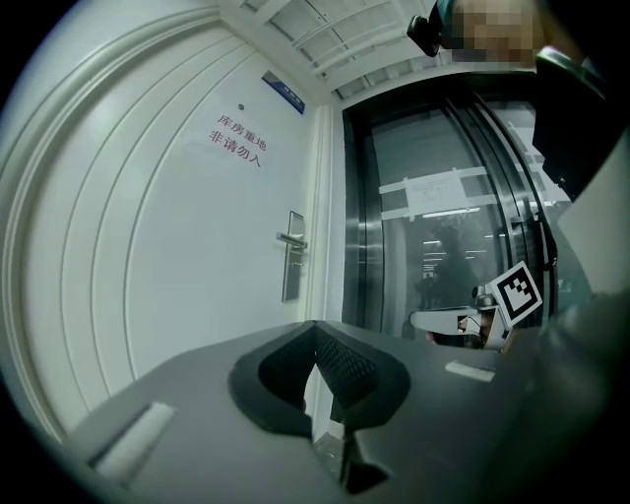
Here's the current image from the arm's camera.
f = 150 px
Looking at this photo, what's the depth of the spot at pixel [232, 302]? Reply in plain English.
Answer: Around 14.1 in.
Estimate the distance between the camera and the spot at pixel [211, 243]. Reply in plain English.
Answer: Somewhere near 12.9 in.
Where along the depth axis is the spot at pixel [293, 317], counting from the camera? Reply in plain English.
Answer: I'd say 20.5 in.
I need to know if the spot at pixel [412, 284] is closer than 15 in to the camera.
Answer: No.
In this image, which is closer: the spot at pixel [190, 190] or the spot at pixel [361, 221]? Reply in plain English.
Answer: Pretty sure it's the spot at pixel [190, 190].
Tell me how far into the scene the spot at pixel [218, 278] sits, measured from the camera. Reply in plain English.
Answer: It's about 13.2 in away.
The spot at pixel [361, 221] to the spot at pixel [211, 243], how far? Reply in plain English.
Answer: ~30.9 in
